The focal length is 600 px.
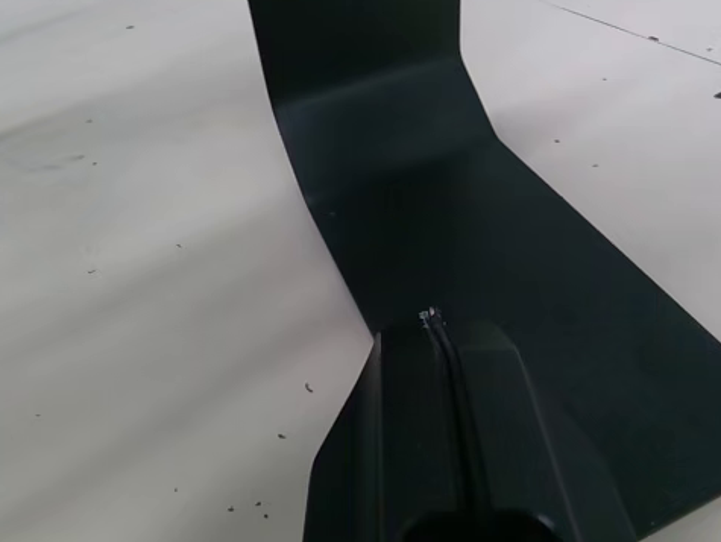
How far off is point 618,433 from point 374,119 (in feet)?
0.294

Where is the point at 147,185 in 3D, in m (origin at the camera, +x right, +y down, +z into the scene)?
(-0.054, -0.021, 0.151)

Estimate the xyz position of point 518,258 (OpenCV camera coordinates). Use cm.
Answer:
(3.2, -0.2, 12.1)

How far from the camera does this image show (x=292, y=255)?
0.130 metres

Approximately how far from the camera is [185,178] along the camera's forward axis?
152 millimetres

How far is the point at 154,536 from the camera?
9.0 cm

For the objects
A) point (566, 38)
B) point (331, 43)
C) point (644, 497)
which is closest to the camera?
point (644, 497)

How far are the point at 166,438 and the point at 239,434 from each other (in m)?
0.012

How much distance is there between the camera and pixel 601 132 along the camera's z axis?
154 millimetres

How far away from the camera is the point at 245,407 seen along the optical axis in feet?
0.341

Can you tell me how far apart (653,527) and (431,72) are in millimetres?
111

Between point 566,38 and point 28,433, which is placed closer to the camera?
point 28,433

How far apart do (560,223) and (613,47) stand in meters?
0.090

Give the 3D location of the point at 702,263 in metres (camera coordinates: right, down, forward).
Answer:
(0.069, -0.001, 0.120)

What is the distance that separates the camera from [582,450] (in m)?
0.069

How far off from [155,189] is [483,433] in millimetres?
114

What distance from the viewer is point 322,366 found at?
0.109 m

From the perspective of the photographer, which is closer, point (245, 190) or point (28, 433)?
point (28, 433)

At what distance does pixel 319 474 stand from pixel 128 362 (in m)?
0.059

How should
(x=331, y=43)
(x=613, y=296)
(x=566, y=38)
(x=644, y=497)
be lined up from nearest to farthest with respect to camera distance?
(x=644, y=497), (x=613, y=296), (x=331, y=43), (x=566, y=38)

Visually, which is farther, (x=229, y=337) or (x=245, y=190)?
(x=245, y=190)

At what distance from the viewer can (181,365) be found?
0.111 metres

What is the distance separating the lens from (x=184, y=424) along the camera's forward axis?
0.103 metres
